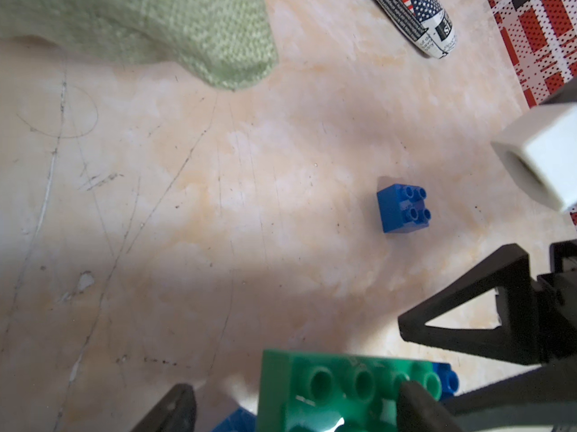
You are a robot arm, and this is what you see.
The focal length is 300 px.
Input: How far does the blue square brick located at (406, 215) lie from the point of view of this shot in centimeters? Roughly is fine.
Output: 22
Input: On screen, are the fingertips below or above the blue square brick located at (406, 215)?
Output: below
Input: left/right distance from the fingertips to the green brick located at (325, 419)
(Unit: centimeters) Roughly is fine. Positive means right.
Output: 1
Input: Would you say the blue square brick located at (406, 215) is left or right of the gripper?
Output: right
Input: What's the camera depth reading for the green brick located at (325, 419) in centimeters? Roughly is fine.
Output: 8
